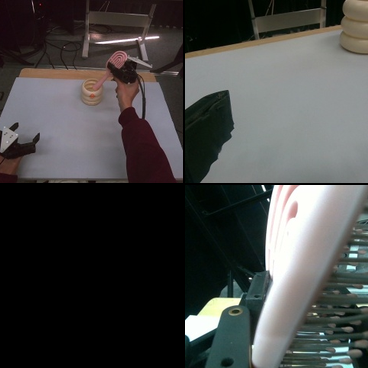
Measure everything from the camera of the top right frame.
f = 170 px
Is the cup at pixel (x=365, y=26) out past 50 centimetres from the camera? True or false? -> false
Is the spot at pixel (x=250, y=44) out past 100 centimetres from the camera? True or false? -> false
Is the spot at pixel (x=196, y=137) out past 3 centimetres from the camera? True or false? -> true
